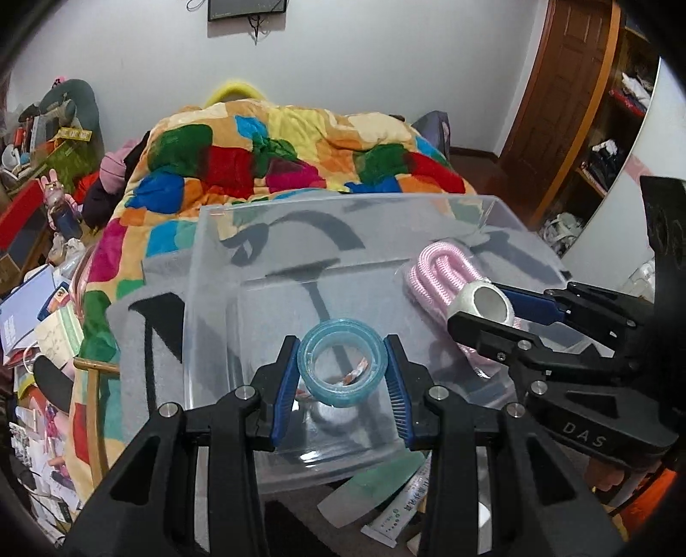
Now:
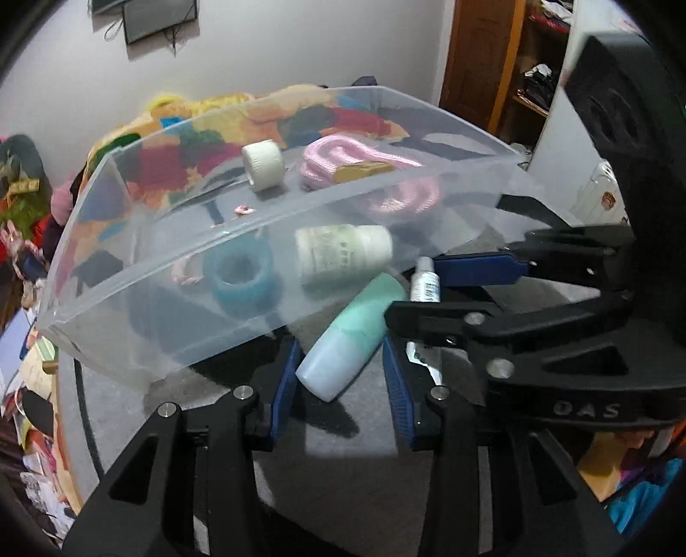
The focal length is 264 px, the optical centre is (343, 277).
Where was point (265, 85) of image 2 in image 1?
[339, 97]
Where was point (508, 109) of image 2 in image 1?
[570, 179]
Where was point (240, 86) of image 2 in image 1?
[315, 92]
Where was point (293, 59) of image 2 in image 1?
[372, 78]
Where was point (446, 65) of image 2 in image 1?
[517, 116]
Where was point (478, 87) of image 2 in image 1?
[543, 145]
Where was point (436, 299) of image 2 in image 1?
hidden
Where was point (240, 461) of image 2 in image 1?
on the gripper
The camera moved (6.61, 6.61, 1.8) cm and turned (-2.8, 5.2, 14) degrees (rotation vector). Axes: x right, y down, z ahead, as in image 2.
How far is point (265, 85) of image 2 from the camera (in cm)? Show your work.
Same point in image 1: (339, 97)
Lens distortion: too large to triangulate
Estimated depth ≈ 125.8 cm
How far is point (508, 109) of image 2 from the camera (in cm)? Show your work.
Same point in image 1: (570, 179)
Lens distortion: too large to triangulate
Estimated depth ≈ 97.8 cm
